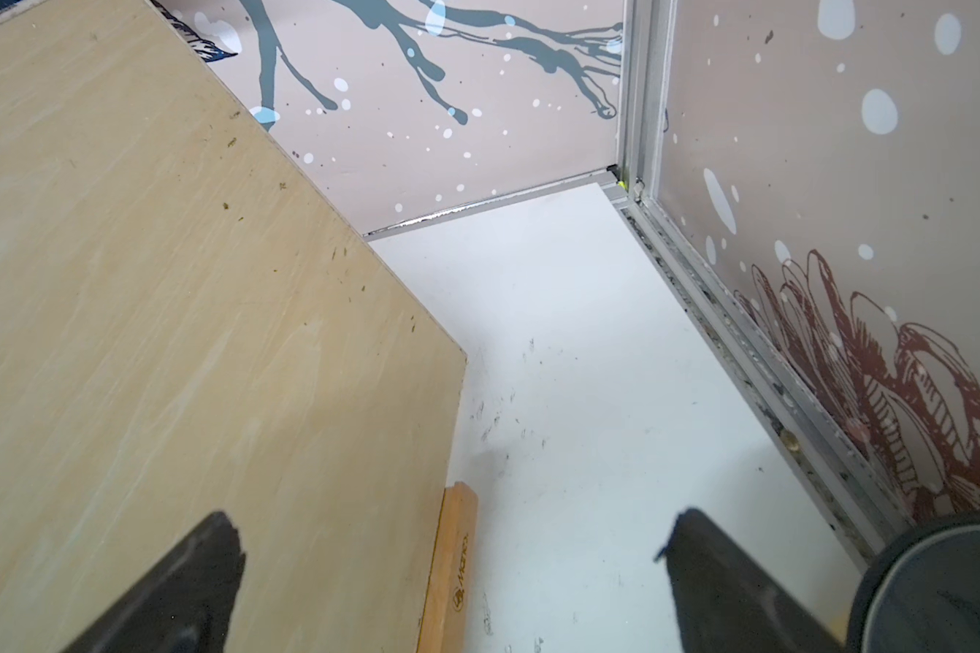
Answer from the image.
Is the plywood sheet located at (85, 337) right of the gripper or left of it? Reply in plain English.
Should be left.

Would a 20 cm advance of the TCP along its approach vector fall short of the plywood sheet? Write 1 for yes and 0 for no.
0

